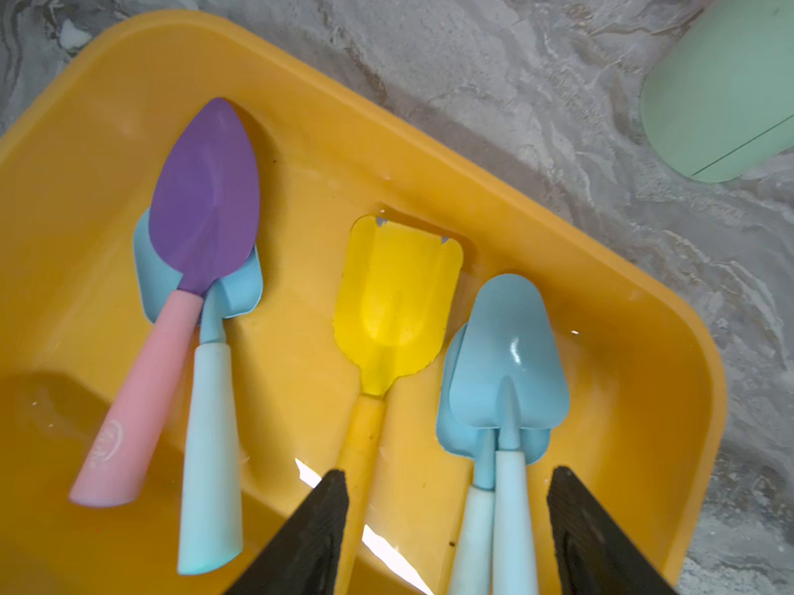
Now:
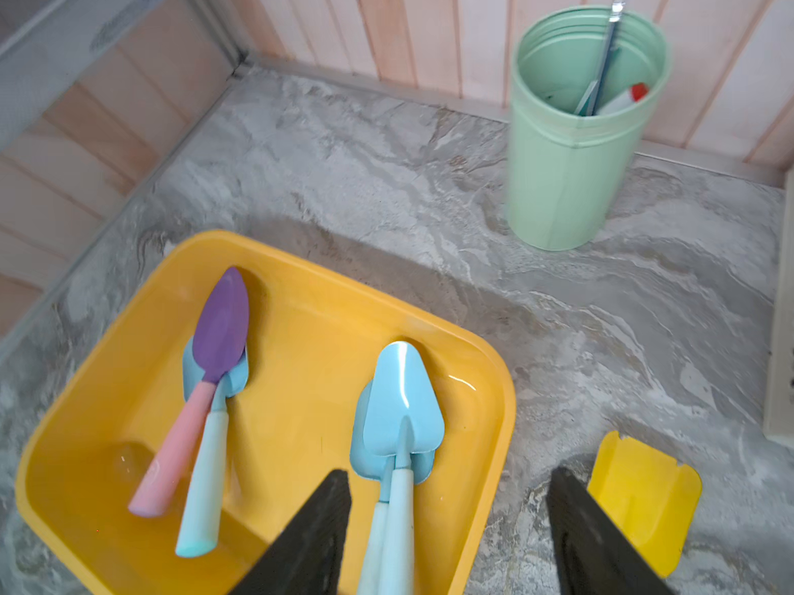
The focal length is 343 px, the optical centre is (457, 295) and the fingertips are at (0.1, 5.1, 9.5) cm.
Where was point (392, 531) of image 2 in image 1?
[510, 530]
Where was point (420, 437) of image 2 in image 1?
[530, 408]
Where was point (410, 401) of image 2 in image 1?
[524, 359]
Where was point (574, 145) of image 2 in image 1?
out of view
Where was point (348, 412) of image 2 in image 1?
[421, 358]
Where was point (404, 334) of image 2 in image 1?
[519, 265]
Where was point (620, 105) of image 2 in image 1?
out of view
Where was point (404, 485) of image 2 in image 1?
[519, 472]
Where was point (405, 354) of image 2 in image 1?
[522, 293]
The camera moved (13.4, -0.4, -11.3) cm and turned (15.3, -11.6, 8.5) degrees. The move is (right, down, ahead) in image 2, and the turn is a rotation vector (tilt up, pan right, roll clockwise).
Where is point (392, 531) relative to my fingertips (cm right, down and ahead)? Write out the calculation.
Match in image 1: (510, 530)
Lens distortion: small
With the camera's turn undone = (510, 530) rotated by (-15.3, 11.6, -8.5) degrees = (668, 707)
Disparity in x = 668 - 392 = 276 px
Pixels from centre = 668 - 457 = 211 px
Depth = (focal length * move right - pixels from centre * move ahead) / disparity = (343 * 13.4 - 211 * (-11.3)) / 276 = (4596.2 - (-2384.3)) / 276 = 6980.5 / 276 = 25.3 cm
Right of the camera ≈ -4.8 cm
Down from the camera ≈ 16.2 cm
From the fingertips = (right, down, depth) - fingertips = (-4.8, 16.2, 25.3) - (0.1, 5.1, 9.5) = (-4.9, 11.1, 15.8) cm
If I closed now, would that point be between the fingertips? no
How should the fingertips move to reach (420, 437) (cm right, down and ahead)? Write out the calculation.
Match in image 1: (530, 408)
Lens distortion: small
With the camera's turn undone = (530, 408) rotated by (-15.3, 11.6, -8.5) degrees = (652, 515)
Disparity in x = 652 - 420 = 232 px
Pixels from centre = 652 - 457 = 195 px
Depth = (focal length * move right - pixels from centre * move ahead) / disparity = (343 * 13.4 - 195 * (-11.3)) / 232 = (4596.2 - (-2203.5)) / 232 = 6799.7 / 232 = 29.3 cm
Right of the camera ≈ -3.2 cm
Down from the camera ≈ 11.3 cm
From the fingertips = (right, down, depth) - fingertips = (-3.2, 11.3, 29.3) - (0.1, 5.1, 9.5) = (-3.3, 6.2, 19.8) cm
If I closed now, would that point be between the fingertips? no
